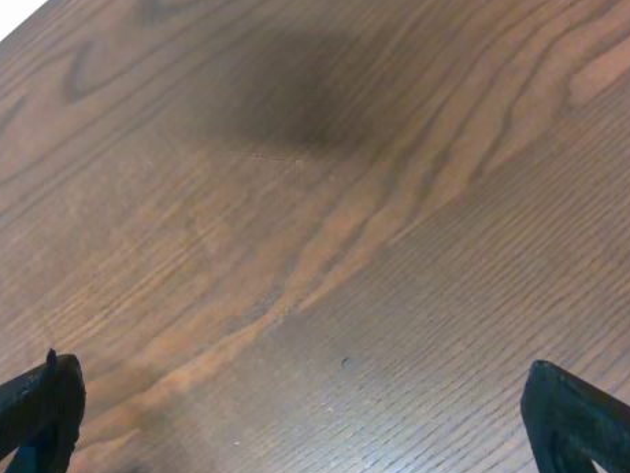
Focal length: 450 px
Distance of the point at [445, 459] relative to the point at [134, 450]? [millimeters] 210
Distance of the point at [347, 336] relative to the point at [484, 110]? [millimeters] 174
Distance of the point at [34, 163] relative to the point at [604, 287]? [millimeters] 423
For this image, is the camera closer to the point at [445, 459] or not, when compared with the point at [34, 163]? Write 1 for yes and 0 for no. 1
